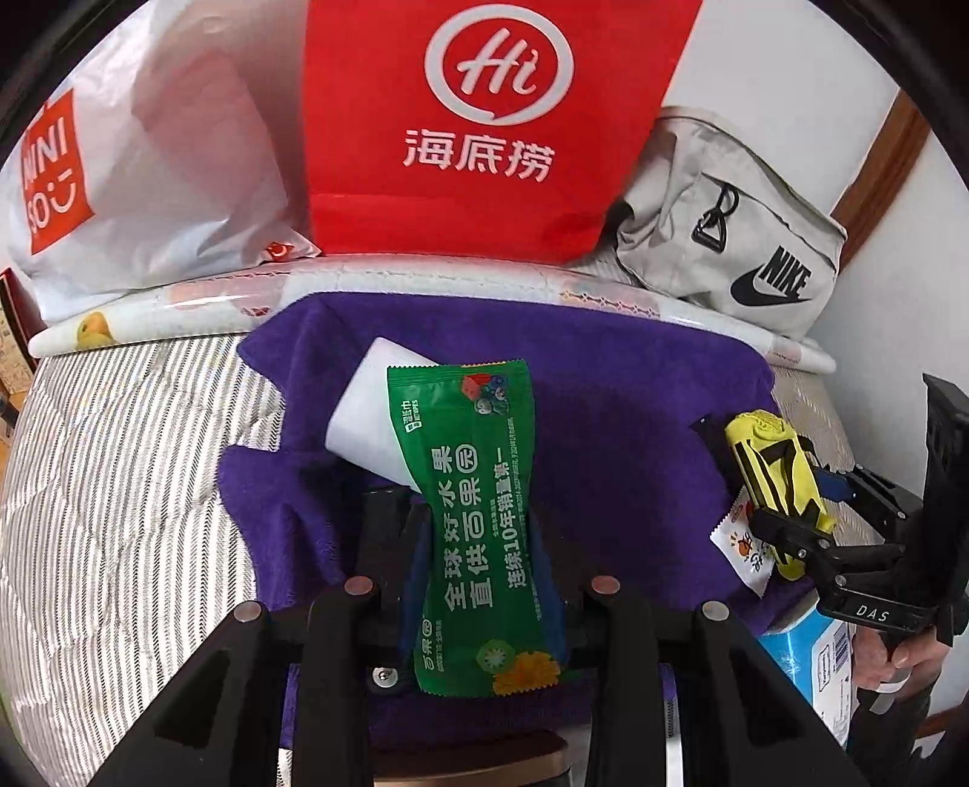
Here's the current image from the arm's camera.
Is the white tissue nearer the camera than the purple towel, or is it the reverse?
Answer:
Of the white tissue and the purple towel, nearest the camera position is the white tissue.
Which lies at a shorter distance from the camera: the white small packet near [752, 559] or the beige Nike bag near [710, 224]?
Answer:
In this photo, of the white small packet near [752, 559] and the beige Nike bag near [710, 224], the one closer to the camera is the white small packet.
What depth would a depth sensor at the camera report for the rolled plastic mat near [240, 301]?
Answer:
The distance from the camera to the rolled plastic mat near [240, 301] is 173 mm.
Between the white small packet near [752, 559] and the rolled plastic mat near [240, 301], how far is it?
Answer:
The white small packet near [752, 559] lies at a distance from the rolled plastic mat near [240, 301] of about 356 mm.
